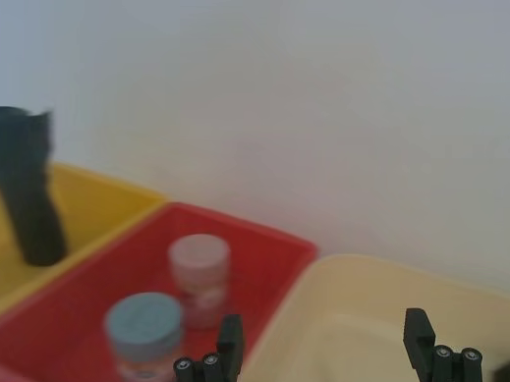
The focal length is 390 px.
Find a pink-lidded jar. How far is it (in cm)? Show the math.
Position in the image: (199, 255)
Endpoints: (199, 234), (199, 328)
Size in pixels = 328 - 234 = 94 px
True size ~ 9.0 cm
Depth = focal length * true size / size in pixels = 390 * 9.0 / 94 = 37.3 cm
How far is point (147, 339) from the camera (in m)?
0.260
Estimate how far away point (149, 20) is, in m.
0.381
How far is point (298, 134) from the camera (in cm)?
39.9
